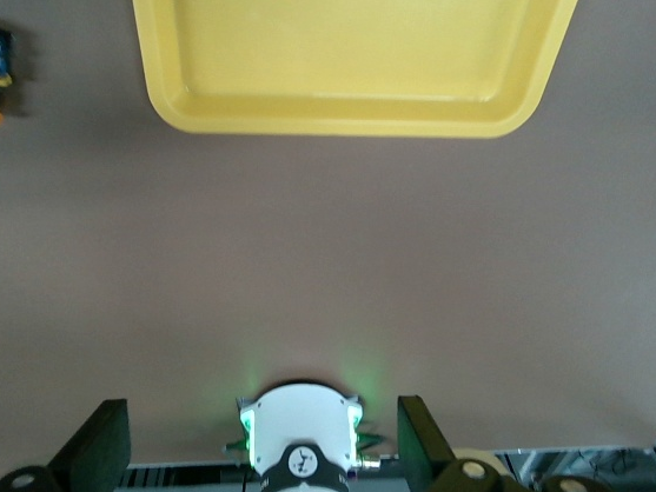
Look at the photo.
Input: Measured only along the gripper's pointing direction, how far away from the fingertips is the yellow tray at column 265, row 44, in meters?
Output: 0.238 m
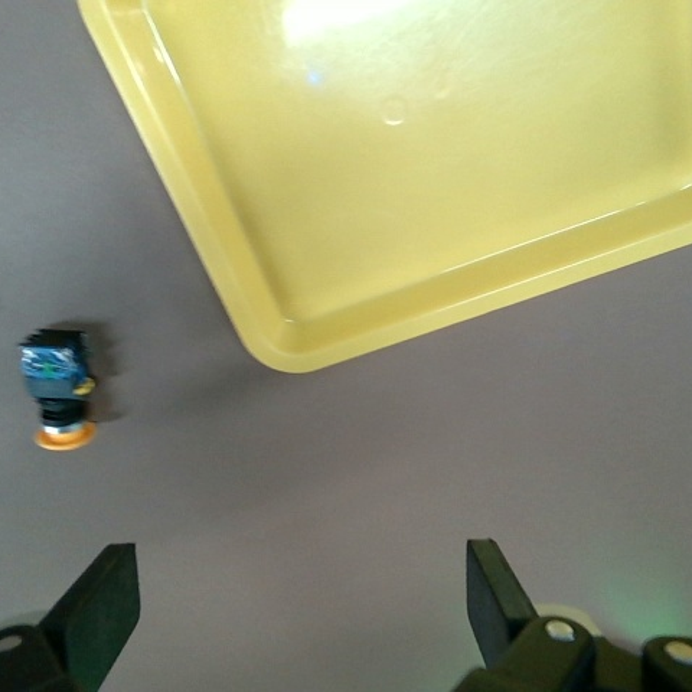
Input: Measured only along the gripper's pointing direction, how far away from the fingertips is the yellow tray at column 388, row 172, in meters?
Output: 0.194 m
